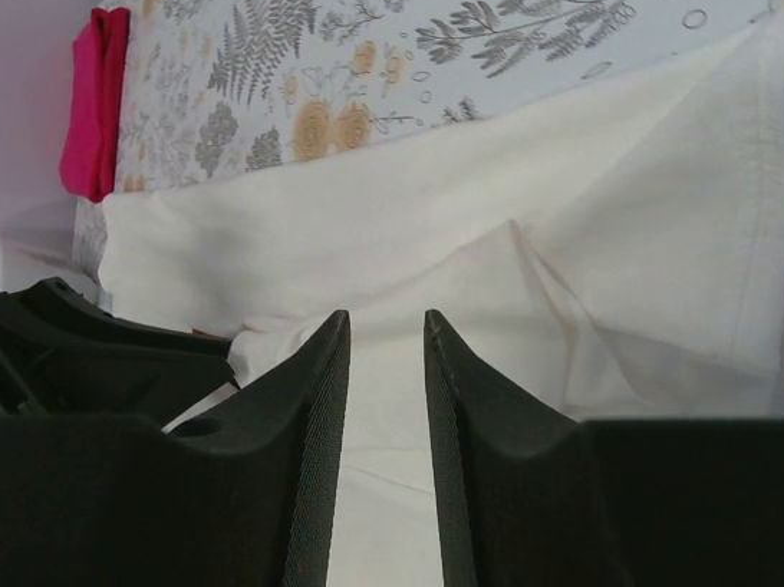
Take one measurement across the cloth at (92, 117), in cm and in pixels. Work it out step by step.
True size ≈ 21.0 cm
Endpoints: (85, 196), (103, 10)
Apparent size = sqrt((103 - 85)^2 + (196 - 10)^2) = 187 px
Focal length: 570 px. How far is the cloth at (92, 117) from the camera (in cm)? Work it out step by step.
Distance = focal length * true size / apparent size = 570 * 21.0 / 187 = 64.0 cm
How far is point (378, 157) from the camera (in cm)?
26.3
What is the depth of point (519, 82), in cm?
21.8
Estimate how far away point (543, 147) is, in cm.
19.7
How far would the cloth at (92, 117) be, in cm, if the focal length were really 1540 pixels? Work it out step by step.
Distance = focal length * true size / apparent size = 1540 * 21.0 / 187 = 172.9 cm
